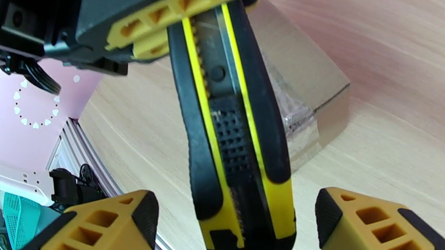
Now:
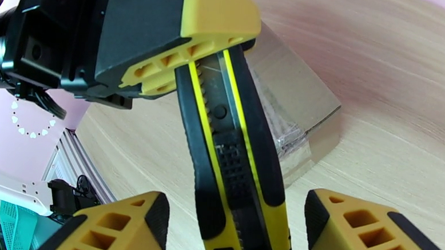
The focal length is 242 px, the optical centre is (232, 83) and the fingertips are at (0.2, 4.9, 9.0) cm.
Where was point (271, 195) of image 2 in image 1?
[274, 171]
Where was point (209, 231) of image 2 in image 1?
[204, 211]
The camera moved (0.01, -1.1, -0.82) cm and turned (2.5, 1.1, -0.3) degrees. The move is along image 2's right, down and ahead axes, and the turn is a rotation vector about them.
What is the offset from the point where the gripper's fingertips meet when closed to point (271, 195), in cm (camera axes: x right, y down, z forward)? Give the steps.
Same point in image 1: (274, 171)
Lens distortion: too large to triangulate
Depth by eye ≈ 8.6 cm
Right of the camera ≈ 1.5 cm
Down from the camera ≈ 4.4 cm
Offset = (right, down, depth) - fingertips = (1.5, 4.4, 8.6) - (0.2, 4.9, 9.0) = (1.3, -0.5, -0.4) cm
Is that point where the fingertips would close? yes
